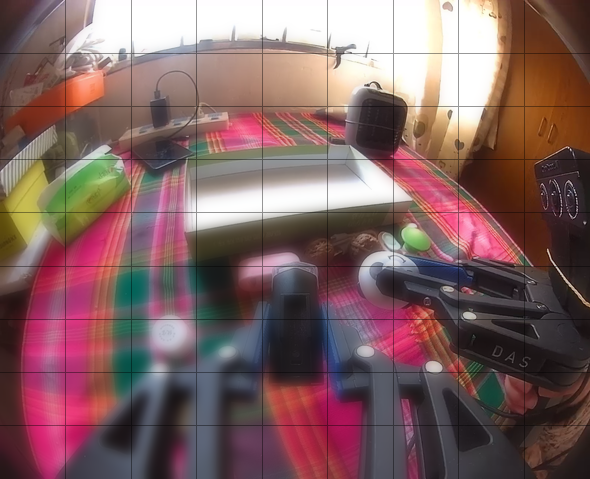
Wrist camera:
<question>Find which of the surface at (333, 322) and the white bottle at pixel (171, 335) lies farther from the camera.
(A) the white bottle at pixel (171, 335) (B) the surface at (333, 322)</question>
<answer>(A) the white bottle at pixel (171, 335)</answer>
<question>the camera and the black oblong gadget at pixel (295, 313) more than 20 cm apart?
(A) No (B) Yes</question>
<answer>(A) No</answer>
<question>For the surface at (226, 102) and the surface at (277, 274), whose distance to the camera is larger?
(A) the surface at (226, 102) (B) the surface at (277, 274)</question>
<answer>(A) the surface at (226, 102)</answer>
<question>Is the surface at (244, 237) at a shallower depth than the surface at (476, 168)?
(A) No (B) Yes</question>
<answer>(B) Yes</answer>
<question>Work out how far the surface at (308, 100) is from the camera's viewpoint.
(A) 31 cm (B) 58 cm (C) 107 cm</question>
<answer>(B) 58 cm</answer>
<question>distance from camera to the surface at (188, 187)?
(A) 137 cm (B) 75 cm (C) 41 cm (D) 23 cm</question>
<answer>(D) 23 cm</answer>
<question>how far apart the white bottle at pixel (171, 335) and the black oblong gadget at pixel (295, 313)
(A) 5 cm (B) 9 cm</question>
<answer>(B) 9 cm</answer>
